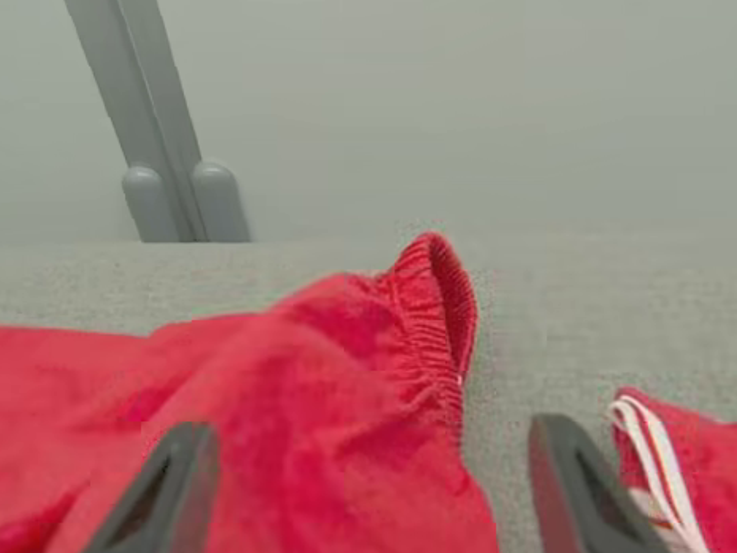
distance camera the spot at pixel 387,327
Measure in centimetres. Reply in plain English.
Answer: By my estimate, the spot at pixel 387,327 is 25.7 centimetres from the camera.
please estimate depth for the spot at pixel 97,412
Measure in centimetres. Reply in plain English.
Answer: The photo places the spot at pixel 97,412 at a depth of 26.9 centimetres.
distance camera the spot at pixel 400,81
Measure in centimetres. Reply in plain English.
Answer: From where the picture was taken, the spot at pixel 400,81 is about 66.7 centimetres away.
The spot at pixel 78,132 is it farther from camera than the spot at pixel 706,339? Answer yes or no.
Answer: Yes.
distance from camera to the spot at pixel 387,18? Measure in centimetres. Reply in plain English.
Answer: The spot at pixel 387,18 lies at roughly 63.7 centimetres from the camera.
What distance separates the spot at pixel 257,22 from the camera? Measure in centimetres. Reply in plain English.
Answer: The estimated depth of the spot at pixel 257,22 from the camera is 64.8 centimetres.
